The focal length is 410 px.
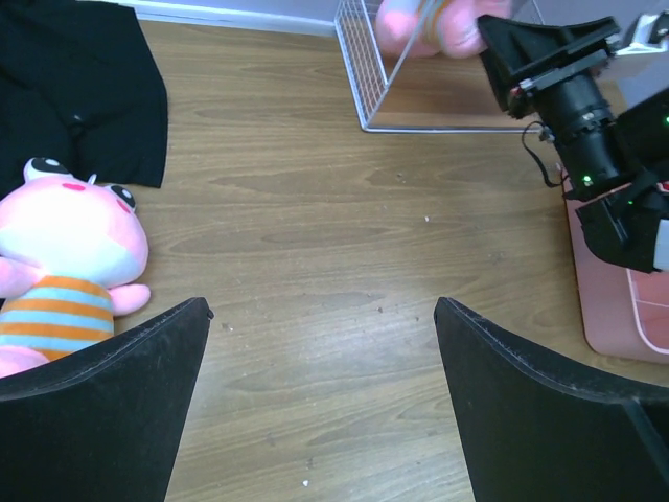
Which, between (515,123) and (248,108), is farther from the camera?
(515,123)

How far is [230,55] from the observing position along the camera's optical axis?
0.53m

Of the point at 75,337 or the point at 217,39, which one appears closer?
the point at 75,337

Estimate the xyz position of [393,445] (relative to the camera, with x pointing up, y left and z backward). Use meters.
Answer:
(-0.192, -0.057, -0.415)

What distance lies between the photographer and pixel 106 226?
33.3cm

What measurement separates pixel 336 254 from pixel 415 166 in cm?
17.7

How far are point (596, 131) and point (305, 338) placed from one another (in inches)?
13.47

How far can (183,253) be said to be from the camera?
1.385ft

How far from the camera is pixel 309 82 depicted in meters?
0.55

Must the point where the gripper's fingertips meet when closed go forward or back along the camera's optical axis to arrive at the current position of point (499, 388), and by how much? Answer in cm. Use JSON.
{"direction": "back", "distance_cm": 5.6}

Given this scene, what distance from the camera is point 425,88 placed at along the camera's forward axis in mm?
589

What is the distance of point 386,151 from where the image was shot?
544 mm

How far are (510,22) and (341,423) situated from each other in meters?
0.43

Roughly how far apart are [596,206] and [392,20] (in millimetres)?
301

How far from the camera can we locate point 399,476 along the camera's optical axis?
406mm

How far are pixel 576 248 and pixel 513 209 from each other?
0.10m

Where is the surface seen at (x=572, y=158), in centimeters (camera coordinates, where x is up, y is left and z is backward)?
(9.5, -22.8, -39.4)

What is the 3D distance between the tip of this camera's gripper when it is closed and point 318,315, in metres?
0.29

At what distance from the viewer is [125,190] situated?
0.41 m

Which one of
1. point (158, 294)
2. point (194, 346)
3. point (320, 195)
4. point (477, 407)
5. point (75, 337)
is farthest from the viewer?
point (320, 195)

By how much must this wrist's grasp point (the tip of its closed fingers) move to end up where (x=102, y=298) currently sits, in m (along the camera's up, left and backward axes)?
(-0.017, 0.190, -0.192)

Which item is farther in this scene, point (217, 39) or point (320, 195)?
point (217, 39)

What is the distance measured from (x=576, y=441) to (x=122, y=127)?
1.626 ft

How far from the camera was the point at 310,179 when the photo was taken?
1.626 feet

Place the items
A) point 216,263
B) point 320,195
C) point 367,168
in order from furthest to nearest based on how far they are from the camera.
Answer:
point 367,168
point 320,195
point 216,263

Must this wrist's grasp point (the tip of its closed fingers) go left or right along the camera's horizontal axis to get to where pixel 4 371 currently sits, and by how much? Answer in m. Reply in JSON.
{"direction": "left", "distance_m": 0.220}

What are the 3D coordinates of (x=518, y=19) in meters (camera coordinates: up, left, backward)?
(0.384, -0.295, -0.658)
